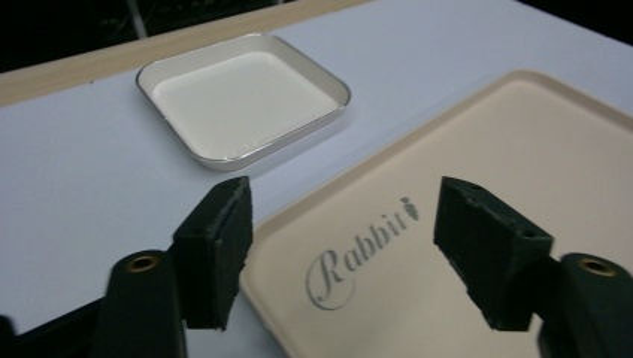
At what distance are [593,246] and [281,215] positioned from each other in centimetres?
22.2

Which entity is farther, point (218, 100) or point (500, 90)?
point (500, 90)

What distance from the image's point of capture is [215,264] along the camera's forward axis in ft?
0.218

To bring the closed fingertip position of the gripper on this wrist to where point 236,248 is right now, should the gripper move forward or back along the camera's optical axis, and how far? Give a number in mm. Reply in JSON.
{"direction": "back", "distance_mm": 34}

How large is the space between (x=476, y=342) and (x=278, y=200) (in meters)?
0.153

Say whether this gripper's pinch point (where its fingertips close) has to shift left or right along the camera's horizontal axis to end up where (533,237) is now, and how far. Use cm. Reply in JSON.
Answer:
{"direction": "right", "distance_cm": 3.7}

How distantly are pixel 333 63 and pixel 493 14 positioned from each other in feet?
0.984

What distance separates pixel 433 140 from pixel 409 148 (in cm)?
2.6

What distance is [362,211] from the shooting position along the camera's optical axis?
0.233 metres

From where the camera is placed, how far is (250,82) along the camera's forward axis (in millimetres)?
330

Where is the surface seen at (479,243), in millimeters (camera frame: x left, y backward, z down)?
(-41, -81, 16)

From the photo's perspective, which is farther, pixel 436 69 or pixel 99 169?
pixel 436 69

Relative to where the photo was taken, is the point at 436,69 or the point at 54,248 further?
the point at 436,69

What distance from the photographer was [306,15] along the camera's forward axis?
45.3 centimetres

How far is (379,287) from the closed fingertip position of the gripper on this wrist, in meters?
0.107

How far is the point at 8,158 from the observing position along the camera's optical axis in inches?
9.70

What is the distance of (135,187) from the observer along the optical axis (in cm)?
23.8

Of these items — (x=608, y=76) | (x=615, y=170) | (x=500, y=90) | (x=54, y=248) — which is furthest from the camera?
(x=608, y=76)

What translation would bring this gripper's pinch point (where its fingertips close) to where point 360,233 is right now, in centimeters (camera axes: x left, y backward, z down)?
(-2.0, -10.7, 2.9)

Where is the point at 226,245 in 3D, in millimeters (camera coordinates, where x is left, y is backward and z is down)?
(20, -72, 15)

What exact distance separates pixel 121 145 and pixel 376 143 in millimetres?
214

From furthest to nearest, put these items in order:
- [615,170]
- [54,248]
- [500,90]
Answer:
[500,90], [615,170], [54,248]

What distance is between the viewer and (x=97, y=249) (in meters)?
0.206

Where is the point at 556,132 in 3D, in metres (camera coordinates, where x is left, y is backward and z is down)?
(-0.230, -0.309, -0.046)

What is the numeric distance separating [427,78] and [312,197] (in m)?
0.223

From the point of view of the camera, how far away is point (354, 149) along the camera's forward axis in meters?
0.279

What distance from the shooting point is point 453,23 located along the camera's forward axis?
0.455 m
